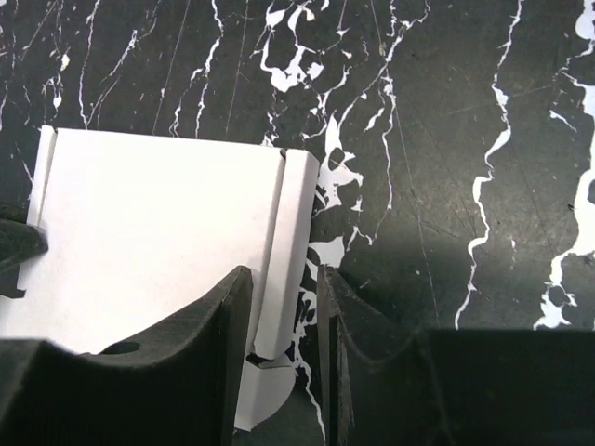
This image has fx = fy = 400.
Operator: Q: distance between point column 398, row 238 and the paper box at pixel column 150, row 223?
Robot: 10.3 cm.
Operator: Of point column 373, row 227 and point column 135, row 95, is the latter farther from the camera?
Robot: Yes.
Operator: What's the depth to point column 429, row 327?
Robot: 15.8 cm.
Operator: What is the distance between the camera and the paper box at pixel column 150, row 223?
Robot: 16.9 cm.
